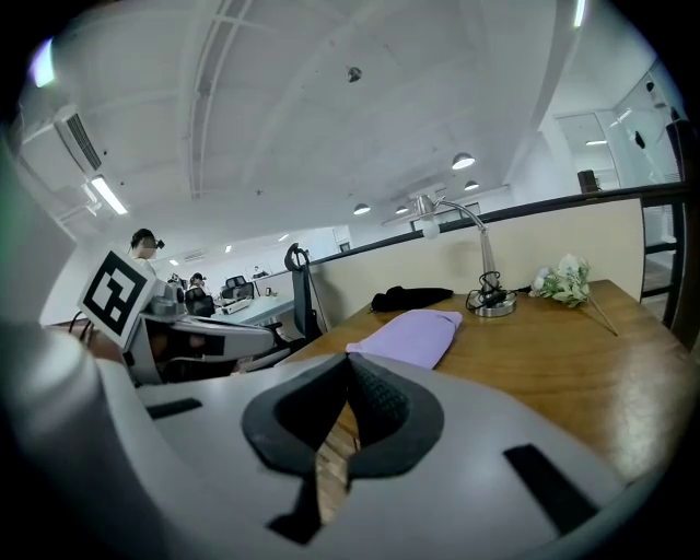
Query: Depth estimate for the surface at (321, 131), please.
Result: The surface at (321, 131) has a depth from the camera of 2581 millimetres.
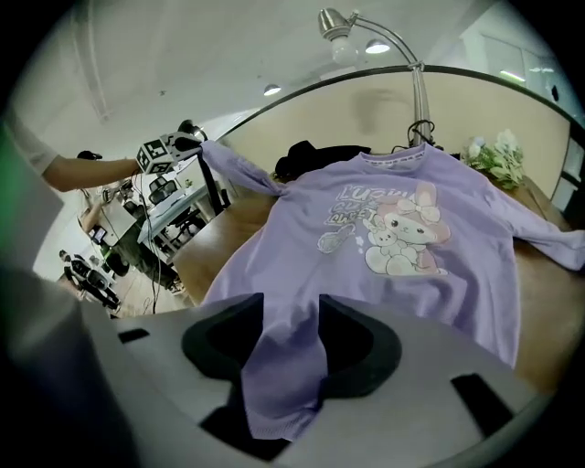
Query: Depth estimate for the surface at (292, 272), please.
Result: The surface at (292, 272) has a depth from the camera of 172 millimetres.
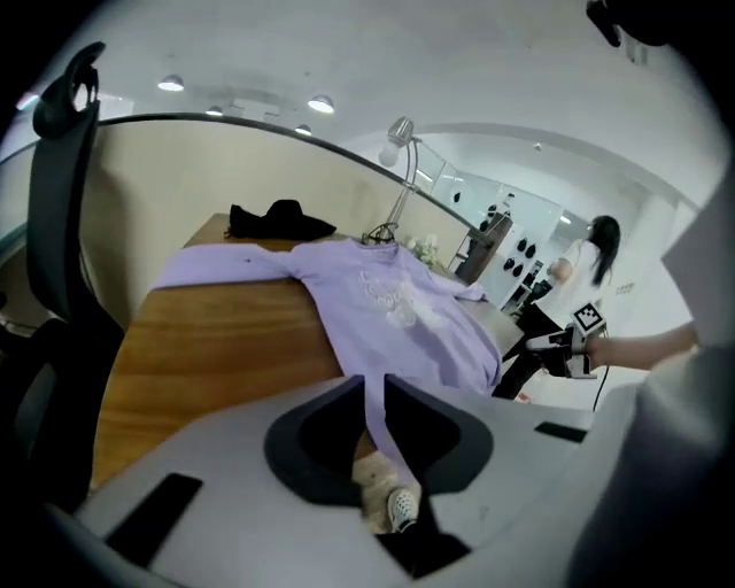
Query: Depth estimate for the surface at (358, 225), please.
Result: The surface at (358, 225) has a depth from the camera of 636 millimetres.
